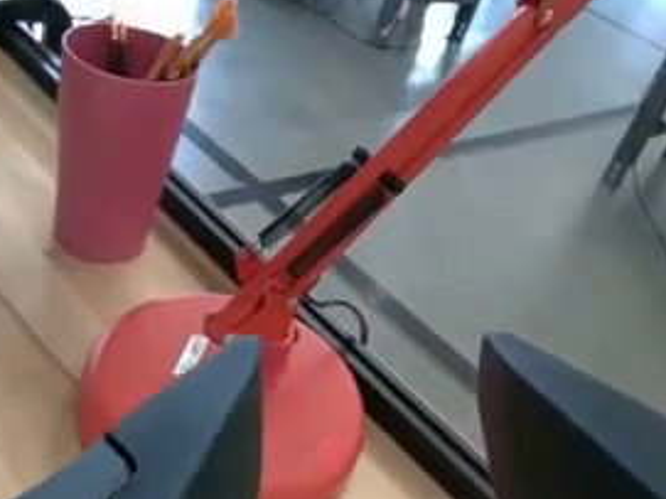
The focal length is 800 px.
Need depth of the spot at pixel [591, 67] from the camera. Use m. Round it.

~4.01 meters

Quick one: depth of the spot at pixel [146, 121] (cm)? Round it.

~44 centimeters

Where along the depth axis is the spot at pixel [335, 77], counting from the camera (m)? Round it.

~3.10 meters

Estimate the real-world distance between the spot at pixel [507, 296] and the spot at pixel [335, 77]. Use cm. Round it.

~129 centimeters

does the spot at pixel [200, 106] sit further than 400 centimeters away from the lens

No

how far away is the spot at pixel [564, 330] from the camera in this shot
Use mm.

~2131 millimeters

